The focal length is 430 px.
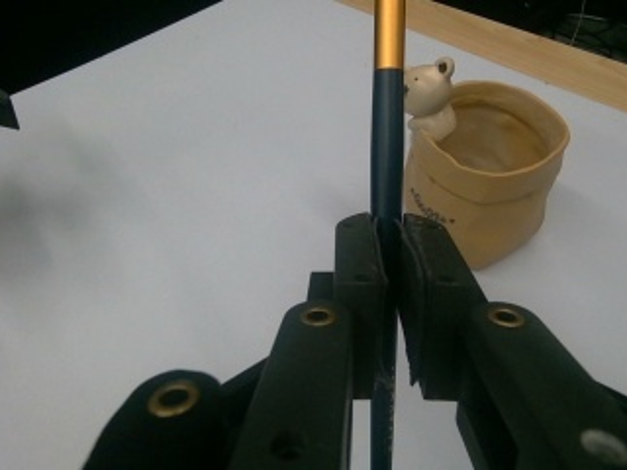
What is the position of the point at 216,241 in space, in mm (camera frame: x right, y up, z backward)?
(-65, -5, -295)

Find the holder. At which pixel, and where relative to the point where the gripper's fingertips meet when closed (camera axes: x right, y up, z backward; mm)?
(482,177), offset (58, 35, -75)

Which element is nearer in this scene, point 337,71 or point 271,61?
point 337,71

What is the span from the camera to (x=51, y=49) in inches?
25.57

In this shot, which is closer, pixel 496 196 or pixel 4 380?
pixel 496 196

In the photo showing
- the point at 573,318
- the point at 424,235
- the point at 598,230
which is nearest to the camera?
the point at 424,235

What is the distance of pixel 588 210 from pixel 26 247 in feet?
1.270

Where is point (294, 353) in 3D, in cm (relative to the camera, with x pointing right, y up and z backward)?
(-0.3, -1.8, -6.6)

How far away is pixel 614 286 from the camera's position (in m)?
0.219

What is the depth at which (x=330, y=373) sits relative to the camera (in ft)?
0.199

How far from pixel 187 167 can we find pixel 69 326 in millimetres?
144

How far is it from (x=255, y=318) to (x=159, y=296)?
67 mm

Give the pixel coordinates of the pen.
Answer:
(386, 118)

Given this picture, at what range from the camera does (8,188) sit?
371 mm

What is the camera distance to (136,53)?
1.620 feet

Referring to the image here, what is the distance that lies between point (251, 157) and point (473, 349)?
0.977 feet

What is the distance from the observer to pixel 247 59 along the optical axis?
0.445 m

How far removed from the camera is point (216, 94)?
41.2 centimetres

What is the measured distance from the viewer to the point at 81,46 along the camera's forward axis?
0.663m
